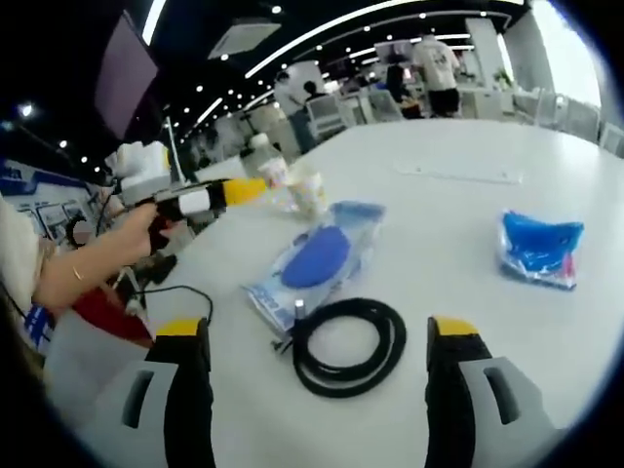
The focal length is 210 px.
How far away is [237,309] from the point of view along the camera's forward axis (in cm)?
26.5

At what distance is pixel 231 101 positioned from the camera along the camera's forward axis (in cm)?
432.7

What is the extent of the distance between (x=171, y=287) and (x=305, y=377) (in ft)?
1.291

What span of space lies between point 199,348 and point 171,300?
37.6 centimetres

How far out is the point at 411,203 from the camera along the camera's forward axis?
12.51 inches

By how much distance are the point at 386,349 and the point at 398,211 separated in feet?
0.728

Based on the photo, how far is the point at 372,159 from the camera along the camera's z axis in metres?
0.532

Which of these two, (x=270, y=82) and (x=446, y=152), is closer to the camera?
(x=446, y=152)

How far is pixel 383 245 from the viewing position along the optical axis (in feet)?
0.884

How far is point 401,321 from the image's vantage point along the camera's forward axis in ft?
0.560

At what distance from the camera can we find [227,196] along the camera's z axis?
8.55 inches

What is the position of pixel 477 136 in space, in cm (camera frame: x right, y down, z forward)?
(50.2, -29.0, 45.1)

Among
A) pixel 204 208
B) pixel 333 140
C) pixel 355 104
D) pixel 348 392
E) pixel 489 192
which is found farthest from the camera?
pixel 355 104

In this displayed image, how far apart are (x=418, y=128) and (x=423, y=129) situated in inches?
1.20

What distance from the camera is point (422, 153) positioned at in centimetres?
46.5

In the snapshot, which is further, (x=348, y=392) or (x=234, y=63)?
(x=234, y=63)

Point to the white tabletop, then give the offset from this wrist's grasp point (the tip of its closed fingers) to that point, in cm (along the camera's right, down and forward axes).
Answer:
(468,292), offset (14.5, 1.0, 3.6)

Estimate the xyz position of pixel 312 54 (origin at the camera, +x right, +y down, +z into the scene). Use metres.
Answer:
(-0.100, -4.482, 3.860)
